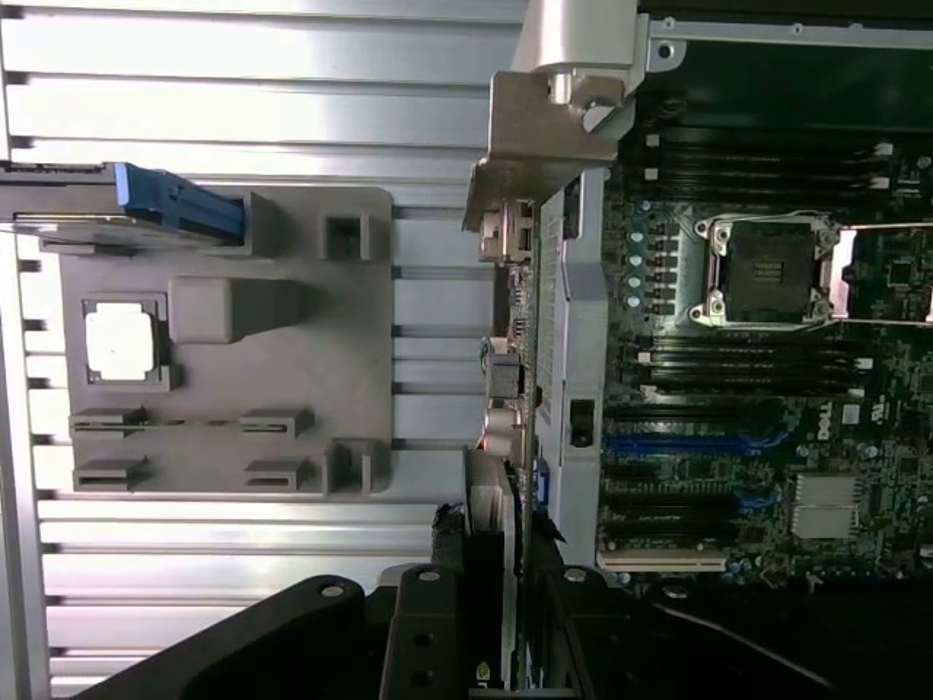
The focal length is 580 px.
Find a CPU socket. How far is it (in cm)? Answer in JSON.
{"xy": [768, 263], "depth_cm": 37.5}
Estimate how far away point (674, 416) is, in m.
0.386
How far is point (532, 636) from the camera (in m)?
0.120
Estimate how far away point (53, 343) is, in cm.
39.1
